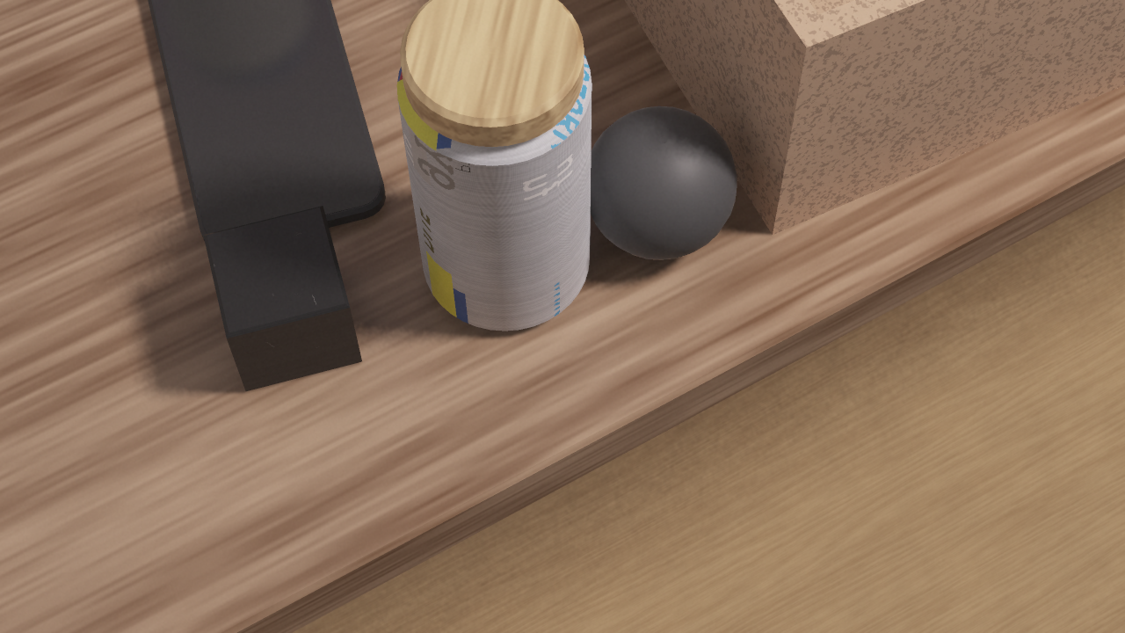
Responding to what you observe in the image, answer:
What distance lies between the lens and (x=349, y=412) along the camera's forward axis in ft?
2.20

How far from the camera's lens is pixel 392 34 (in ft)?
2.48

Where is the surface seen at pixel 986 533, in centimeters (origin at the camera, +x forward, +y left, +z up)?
(162.5, -38.4, -19.6)

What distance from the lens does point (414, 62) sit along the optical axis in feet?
1.89

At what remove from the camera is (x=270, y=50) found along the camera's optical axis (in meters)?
0.74

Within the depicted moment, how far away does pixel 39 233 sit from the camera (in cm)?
70.9

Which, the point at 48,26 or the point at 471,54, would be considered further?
the point at 48,26

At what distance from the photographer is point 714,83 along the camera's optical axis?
699 millimetres

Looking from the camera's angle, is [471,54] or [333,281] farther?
[333,281]

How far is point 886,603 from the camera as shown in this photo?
159.4 centimetres

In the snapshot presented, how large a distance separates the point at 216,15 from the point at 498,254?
20.0cm

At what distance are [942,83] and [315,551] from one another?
28.7 centimetres

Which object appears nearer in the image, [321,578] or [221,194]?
[321,578]

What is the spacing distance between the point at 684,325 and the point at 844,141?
92 mm

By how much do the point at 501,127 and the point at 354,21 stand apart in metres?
0.21

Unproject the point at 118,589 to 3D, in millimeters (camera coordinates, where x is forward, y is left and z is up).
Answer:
(637, 157, -97)

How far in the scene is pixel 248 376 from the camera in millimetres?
664
